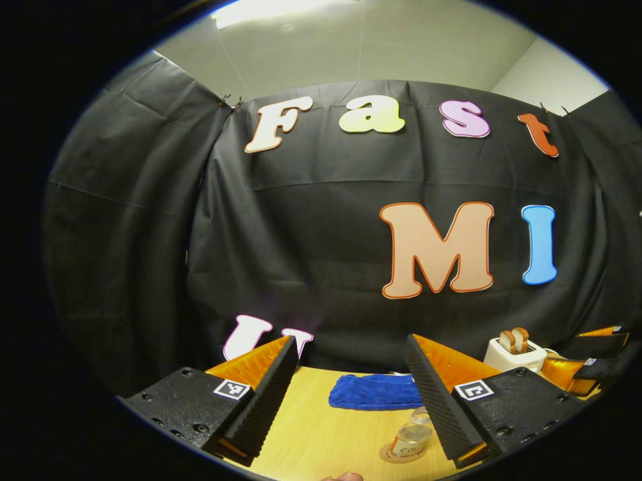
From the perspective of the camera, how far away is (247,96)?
87.6 cm

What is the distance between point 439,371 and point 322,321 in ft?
2.070

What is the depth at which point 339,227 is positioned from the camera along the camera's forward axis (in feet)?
2.084

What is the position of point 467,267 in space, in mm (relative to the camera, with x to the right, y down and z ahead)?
(423, 91, 516)

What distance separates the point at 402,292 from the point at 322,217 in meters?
0.353

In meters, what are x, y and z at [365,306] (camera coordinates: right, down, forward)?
(0.130, 0.227, 0.610)

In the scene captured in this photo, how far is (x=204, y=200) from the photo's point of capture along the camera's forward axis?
757 mm

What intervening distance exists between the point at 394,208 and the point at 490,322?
0.537 meters

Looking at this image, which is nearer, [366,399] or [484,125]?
[366,399]

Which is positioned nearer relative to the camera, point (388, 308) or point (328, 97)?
point (388, 308)

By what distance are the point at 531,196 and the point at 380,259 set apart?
0.598 meters

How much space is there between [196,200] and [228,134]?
355mm

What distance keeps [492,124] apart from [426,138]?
330 mm

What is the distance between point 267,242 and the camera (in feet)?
2.353

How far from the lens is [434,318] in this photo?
0.543 metres

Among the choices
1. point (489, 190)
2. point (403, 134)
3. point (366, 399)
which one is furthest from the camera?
point (403, 134)

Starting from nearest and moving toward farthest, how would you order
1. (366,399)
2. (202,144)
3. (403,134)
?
1. (366,399)
2. (403,134)
3. (202,144)

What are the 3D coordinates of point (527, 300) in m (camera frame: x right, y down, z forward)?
(0.649, 0.223, 0.415)

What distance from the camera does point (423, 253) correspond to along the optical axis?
552 millimetres

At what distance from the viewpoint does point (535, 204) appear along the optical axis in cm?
43.3

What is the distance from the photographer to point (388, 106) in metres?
0.626

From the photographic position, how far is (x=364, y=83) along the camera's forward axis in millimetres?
661
